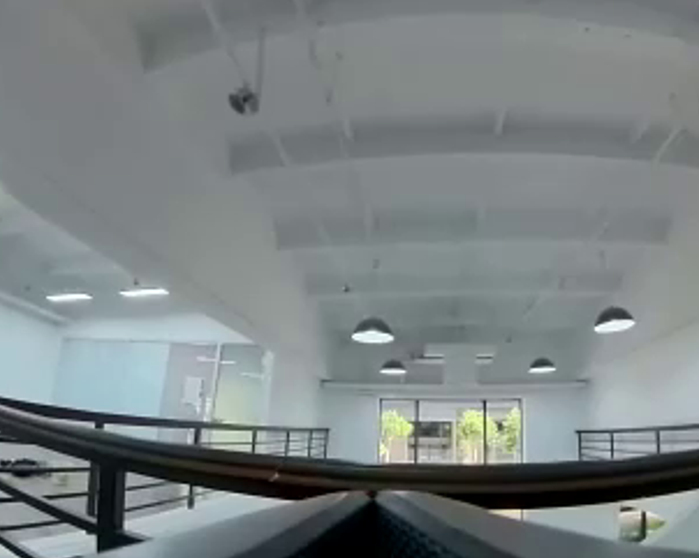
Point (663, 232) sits 3.7 metres from the camera.
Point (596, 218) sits 3.9 metres from the camera.
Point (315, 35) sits 2.2 metres from the camera.
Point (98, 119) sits 2.0 metres from the camera.
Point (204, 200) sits 3.2 metres from the camera.
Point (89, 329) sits 5.7 metres from the camera.
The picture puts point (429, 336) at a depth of 6.6 metres.
